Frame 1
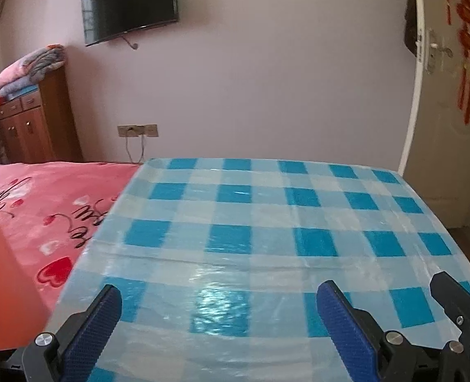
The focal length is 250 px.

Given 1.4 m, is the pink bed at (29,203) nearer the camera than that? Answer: Yep.
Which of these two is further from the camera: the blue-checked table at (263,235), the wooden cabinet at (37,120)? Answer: Between the blue-checked table at (263,235) and the wooden cabinet at (37,120), the greater distance from the camera belongs to the wooden cabinet.
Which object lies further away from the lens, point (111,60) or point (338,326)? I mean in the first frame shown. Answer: Between point (111,60) and point (338,326), the object deeper in the scene is point (111,60).
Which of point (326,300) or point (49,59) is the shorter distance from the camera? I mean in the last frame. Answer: Measured from the camera, the closer of point (326,300) and point (49,59) is point (326,300).
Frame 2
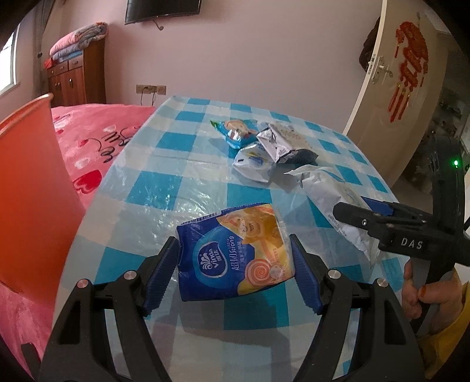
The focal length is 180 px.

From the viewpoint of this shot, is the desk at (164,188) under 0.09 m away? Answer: Nope.
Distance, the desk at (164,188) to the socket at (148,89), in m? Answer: The distance separating the desk at (164,188) and the socket at (148,89) is roughly 1.686 m.
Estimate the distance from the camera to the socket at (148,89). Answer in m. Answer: From where the picture was taken, the socket at (148,89) is about 1.382 m away.
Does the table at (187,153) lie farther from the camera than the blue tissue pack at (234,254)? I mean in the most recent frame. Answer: Yep.
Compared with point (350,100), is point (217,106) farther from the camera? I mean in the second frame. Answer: Nope.
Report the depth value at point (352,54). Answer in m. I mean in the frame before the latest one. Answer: Judging by eye, point (352,54) is 1.154 m from the camera.
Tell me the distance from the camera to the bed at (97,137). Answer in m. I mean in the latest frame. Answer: The bed at (97,137) is at a depth of 0.443 m.
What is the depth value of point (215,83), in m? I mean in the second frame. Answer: The depth at point (215,83) is 1.298 m.
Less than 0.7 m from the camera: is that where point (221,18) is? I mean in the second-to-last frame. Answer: Nope.
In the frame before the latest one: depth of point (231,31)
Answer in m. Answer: Point (231,31) appears at a camera distance of 1.234 m.
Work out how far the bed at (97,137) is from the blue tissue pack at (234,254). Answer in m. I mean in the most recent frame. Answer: Measured in 3D, the distance from the bed at (97,137) to the blue tissue pack at (234,254) is 0.593 m.
